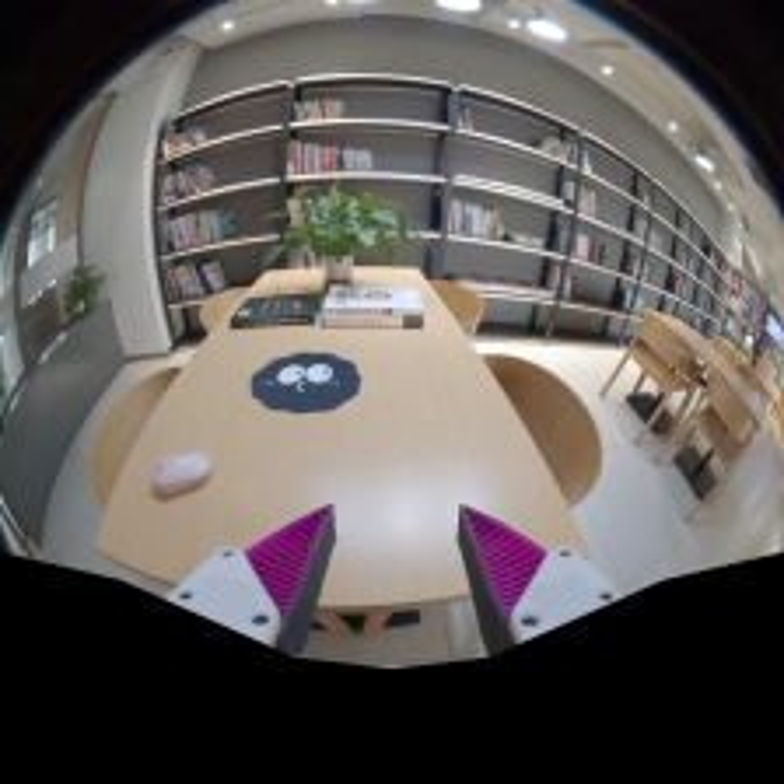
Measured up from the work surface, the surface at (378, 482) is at 0.0 in.
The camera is 13.4 in above the work surface.
